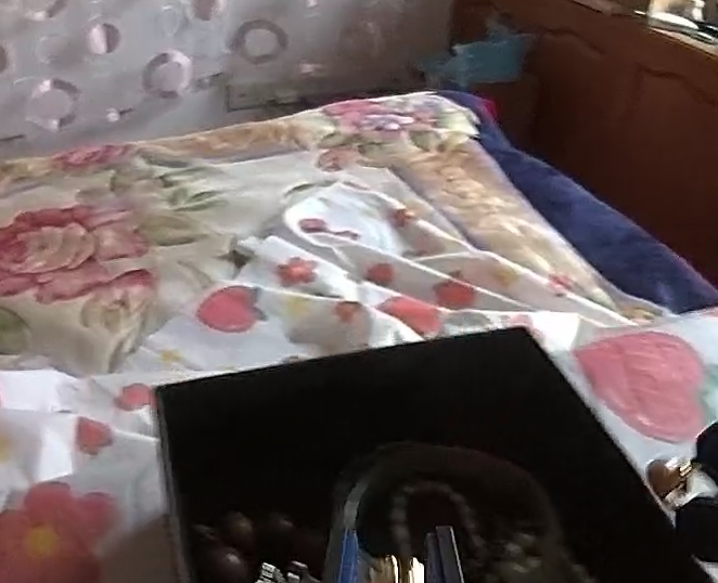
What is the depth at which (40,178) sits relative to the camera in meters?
1.066

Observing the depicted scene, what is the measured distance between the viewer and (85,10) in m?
1.612

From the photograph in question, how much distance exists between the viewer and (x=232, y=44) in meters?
1.861

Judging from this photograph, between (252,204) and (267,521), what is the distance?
2.728 feet

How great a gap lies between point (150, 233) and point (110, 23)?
1.081m

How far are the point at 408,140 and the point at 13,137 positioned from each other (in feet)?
3.931

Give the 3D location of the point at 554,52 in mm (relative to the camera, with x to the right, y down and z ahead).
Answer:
(534, -683, 1735)

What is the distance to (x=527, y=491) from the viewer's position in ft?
0.673

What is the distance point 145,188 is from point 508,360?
0.925 metres

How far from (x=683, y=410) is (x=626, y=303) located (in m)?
0.600

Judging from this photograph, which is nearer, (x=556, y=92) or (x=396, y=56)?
(x=556, y=92)

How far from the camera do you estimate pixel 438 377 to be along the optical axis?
0.727ft

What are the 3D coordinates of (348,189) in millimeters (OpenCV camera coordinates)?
(-17, -163, 1052)

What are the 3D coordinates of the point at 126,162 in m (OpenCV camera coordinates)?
(-0.410, -0.237, 1.121)

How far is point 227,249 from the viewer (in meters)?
0.890

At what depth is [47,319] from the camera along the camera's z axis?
73.8 centimetres

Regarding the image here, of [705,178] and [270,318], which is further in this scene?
[705,178]

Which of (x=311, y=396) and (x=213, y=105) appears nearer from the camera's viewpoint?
(x=311, y=396)

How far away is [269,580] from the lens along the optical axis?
181 millimetres

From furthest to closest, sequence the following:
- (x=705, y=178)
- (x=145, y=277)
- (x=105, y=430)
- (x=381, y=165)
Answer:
(x=705, y=178)
(x=381, y=165)
(x=145, y=277)
(x=105, y=430)

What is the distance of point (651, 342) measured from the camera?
31.6 centimetres

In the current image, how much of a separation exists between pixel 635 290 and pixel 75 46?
156.0 centimetres

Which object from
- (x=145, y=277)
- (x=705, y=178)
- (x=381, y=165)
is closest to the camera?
(x=145, y=277)
